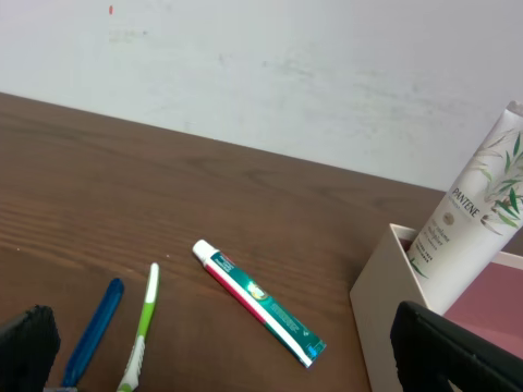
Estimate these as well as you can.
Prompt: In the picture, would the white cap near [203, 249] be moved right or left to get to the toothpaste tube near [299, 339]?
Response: right

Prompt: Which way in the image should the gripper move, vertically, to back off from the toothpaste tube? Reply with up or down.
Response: up

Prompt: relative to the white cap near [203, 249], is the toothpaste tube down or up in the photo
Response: down

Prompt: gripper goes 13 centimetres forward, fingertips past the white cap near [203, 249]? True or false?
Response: false

